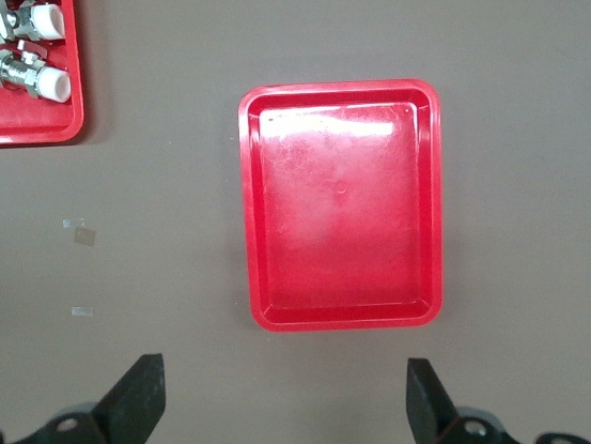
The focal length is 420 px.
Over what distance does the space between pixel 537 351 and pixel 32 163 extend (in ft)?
2.546

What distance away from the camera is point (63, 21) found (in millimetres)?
546

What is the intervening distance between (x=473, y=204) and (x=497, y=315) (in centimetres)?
16.6

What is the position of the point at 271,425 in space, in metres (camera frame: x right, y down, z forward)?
(-0.035, 0.307, 0.629)

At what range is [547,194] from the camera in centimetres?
55.8

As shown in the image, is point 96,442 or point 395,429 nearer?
point 96,442

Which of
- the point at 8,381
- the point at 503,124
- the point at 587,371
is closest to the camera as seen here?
the point at 503,124

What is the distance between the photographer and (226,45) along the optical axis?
0.560m

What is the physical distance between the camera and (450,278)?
582 mm

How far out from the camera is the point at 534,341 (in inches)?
23.08

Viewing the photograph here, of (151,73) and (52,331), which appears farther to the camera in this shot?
(52,331)

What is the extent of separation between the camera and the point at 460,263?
578 mm

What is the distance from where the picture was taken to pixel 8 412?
653mm

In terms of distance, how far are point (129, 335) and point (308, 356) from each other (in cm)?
26.6

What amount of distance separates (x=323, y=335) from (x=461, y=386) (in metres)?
0.220

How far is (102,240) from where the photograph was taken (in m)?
0.608

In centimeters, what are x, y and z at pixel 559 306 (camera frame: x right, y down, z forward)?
(38.2, 12.2, 57.7)

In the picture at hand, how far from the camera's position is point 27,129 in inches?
22.90

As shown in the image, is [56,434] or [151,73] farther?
[151,73]

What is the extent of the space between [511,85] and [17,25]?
64.2cm

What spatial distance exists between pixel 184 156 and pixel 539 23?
0.515m

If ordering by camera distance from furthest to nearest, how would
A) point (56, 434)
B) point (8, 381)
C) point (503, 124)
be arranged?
point (8, 381) → point (503, 124) → point (56, 434)

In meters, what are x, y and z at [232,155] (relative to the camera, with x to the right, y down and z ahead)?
(-0.087, -0.092, 0.580)
